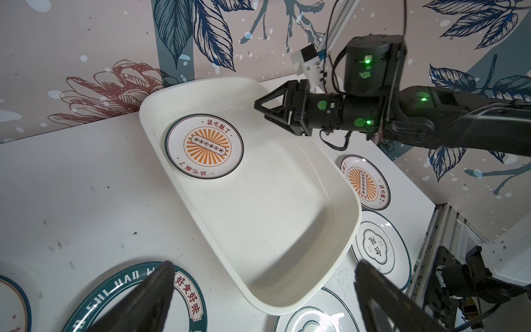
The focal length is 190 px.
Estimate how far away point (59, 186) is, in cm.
32.8
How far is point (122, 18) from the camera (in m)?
0.333
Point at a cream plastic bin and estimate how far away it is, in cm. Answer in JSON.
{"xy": [277, 215], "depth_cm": 43.2}
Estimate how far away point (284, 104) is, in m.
0.327
